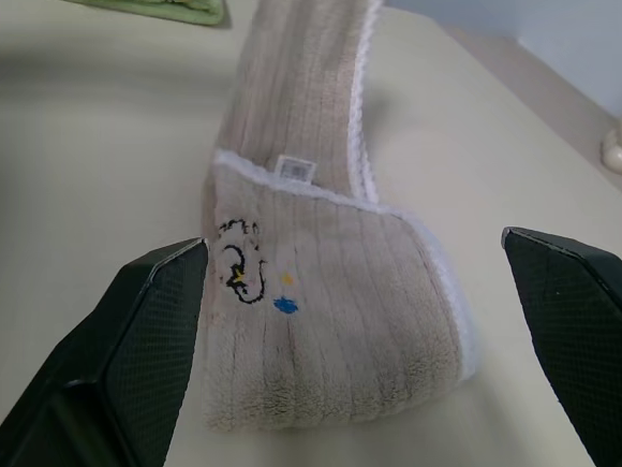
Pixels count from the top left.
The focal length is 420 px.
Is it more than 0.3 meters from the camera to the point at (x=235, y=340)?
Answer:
No.
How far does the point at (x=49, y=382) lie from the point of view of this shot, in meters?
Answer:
About 0.056 meters.
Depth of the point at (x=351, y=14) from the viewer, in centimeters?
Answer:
About 22.9 centimeters.
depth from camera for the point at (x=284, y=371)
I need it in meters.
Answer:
About 0.174 meters.
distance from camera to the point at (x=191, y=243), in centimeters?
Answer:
About 9.3 centimeters.
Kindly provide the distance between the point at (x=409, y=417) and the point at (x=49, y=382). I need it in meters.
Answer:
About 0.151 meters.
